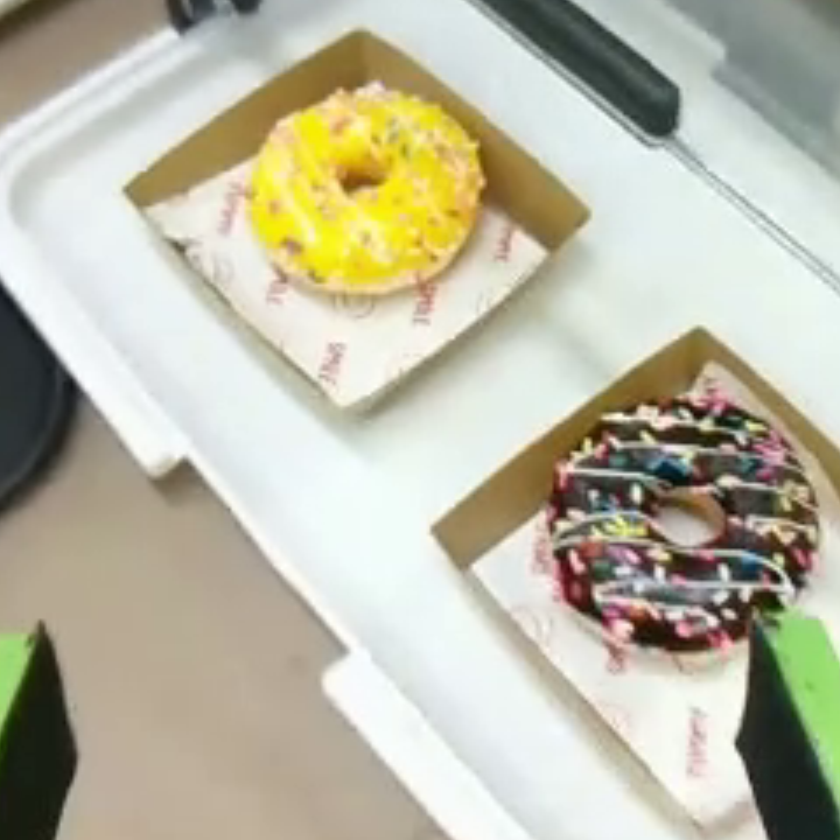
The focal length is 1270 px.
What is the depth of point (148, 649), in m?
0.427
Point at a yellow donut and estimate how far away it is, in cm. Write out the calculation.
Position in the image: (369, 176)
Edge pixels: (254, 179), (477, 196)
Apparent size = √((477 - 254)² + (196 - 179)²) = 224 px
Real size ≈ 8.8 cm
Depth = focal length · real size / apparent size = 1270 · 8.8 / 224 = 49.9 cm
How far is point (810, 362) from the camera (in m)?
0.483
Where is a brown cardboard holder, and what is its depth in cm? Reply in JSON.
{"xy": [526, 190], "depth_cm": 49.8}
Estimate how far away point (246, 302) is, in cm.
49.5
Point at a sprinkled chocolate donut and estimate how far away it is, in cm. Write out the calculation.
Position in the image: (698, 453)
Edge pixels: (547, 526), (817, 526)
Apparent size = 817 - 547 = 270 px
Real size ≈ 9.0 cm
Depth = focal length · real size / apparent size = 1270 · 9.0 / 270 = 42.3 cm
